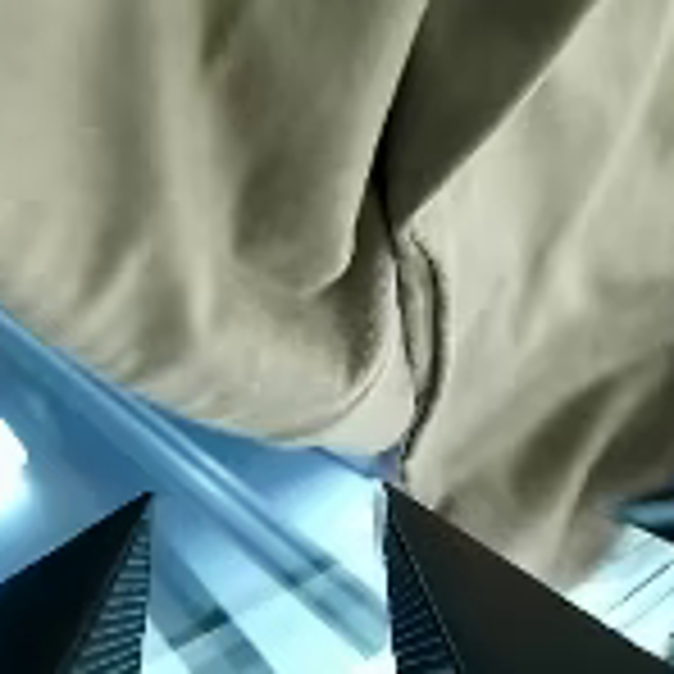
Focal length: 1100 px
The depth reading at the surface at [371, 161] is 0.170 m.
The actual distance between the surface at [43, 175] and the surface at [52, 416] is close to 0.052 m.
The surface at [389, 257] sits 0.189 m from the camera.
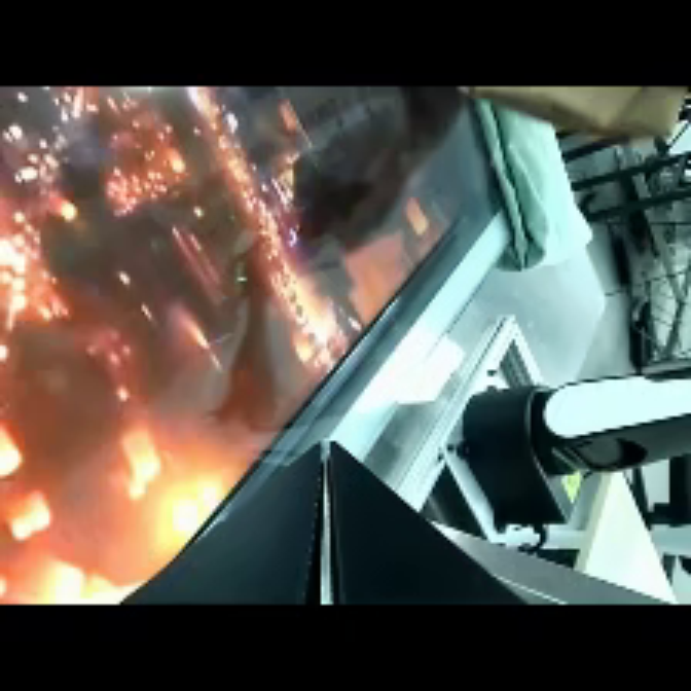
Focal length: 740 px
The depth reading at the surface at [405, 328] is 0.726 m.
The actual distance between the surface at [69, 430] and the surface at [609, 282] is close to 3.005 m.
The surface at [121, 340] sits 0.465 m from the camera.
